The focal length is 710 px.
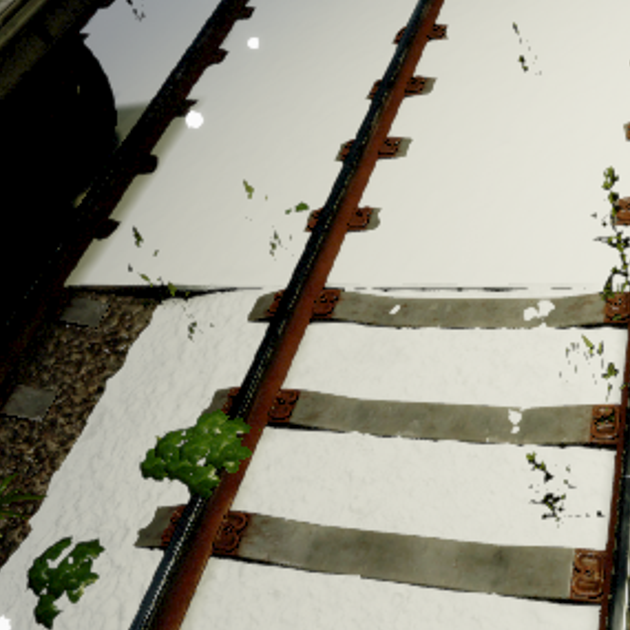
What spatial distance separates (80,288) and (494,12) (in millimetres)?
4042

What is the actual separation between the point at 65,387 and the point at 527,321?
3.06 m

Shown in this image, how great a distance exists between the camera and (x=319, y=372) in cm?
423

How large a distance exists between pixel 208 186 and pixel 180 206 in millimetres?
267

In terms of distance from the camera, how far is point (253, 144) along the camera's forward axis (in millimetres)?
6062

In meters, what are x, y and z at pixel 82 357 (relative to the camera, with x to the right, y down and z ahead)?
(-1.50, 0.31, 5.23)

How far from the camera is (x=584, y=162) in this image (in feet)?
14.7

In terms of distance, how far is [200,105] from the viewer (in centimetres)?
681

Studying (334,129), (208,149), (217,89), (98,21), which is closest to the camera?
(334,129)

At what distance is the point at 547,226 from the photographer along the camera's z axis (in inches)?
166

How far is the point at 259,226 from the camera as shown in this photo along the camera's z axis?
528cm

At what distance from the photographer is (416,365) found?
13.0 ft

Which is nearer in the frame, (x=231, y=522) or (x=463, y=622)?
(x=463, y=622)

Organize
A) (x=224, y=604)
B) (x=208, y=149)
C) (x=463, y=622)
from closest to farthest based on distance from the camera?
(x=463, y=622)
(x=224, y=604)
(x=208, y=149)

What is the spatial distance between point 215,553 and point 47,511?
1.35 m

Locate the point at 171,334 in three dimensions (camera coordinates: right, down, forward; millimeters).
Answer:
(-903, 157, 5054)

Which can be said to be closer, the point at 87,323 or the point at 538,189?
the point at 538,189

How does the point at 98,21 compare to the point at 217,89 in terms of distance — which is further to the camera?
the point at 98,21

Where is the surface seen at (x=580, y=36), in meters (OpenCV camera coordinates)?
(2.09, -2.18, 5.44)

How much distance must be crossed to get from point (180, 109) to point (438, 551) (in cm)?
492

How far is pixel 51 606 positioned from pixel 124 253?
2.69 metres

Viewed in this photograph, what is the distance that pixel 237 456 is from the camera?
3.54m

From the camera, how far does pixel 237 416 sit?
12.8 ft
